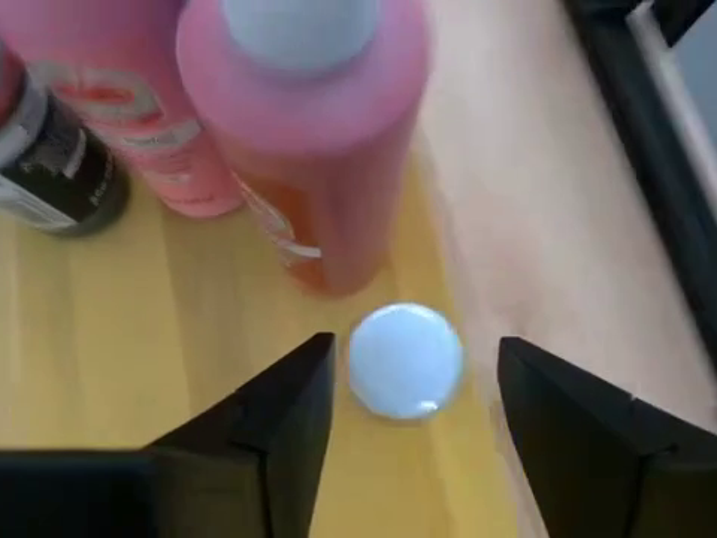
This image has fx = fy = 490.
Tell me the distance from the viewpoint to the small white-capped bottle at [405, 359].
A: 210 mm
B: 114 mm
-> B
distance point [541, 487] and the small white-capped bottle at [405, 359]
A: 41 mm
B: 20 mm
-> A
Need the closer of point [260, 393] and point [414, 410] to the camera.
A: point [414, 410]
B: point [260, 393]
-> B
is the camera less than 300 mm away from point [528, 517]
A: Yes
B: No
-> A
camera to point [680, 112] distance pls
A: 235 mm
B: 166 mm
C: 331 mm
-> A
